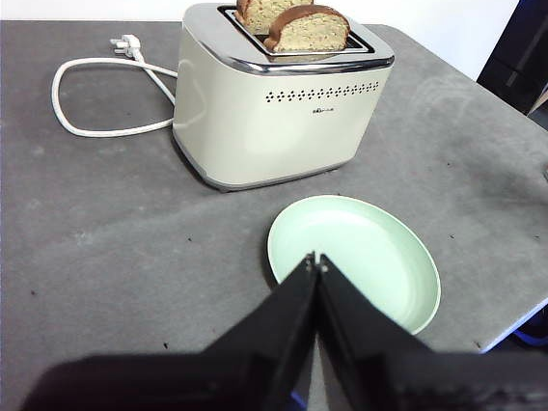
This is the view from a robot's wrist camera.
Which way, left or right, would I slide the gripper in a photo edit to move it away from the toaster?
=> Right.
If an object at the centre and the plate near (373, 249) were listed from left to right, would the plate near (373, 249) be listed after or before the centre object?
=> After.
